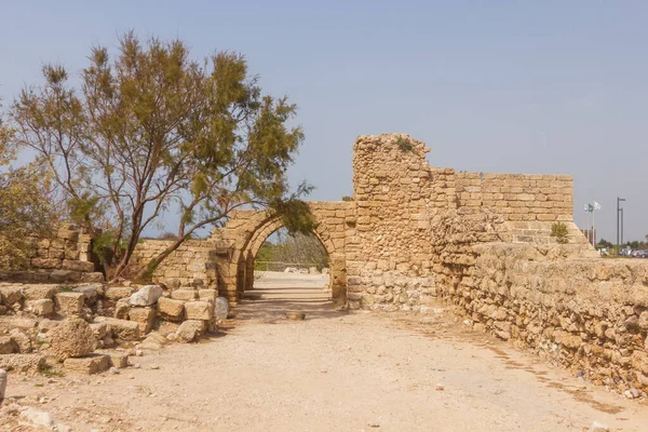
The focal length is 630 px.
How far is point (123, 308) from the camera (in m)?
10.234
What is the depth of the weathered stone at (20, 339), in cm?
729.7
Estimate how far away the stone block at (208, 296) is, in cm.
1209.4
